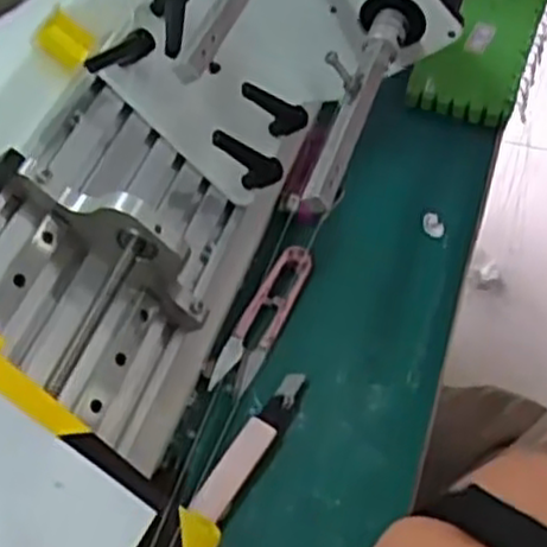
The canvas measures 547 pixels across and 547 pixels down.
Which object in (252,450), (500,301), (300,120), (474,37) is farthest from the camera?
(500,301)

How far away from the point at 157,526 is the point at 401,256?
0.247 metres

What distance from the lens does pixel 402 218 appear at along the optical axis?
53.6cm

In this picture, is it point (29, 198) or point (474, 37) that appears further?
point (474, 37)

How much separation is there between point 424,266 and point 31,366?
24.3 cm

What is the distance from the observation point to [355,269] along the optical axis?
514mm

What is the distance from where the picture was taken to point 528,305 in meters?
1.487

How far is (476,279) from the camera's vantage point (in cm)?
143.7

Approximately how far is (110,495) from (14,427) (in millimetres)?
45

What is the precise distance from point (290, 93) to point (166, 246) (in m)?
0.179

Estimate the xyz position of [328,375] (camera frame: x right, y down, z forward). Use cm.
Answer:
(2.9, 5.5, 47.0)

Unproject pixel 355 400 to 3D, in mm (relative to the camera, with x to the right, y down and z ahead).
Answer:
(43, 67, 464)

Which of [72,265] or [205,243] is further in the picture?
[205,243]

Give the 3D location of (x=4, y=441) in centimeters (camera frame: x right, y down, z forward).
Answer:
(-9.9, 6.2, 31.9)

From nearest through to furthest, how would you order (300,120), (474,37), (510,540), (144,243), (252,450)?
(510,540) → (144,243) → (252,450) → (300,120) → (474,37)

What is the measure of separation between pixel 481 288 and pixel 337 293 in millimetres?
999

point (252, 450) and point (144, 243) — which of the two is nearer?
point (144, 243)

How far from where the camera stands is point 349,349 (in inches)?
18.83

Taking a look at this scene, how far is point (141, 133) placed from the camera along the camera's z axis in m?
0.453

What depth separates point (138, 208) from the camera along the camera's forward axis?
37.3 centimetres

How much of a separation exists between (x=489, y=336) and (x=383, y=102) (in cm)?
93.8

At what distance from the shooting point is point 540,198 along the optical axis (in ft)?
5.062

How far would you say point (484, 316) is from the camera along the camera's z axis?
1.453m
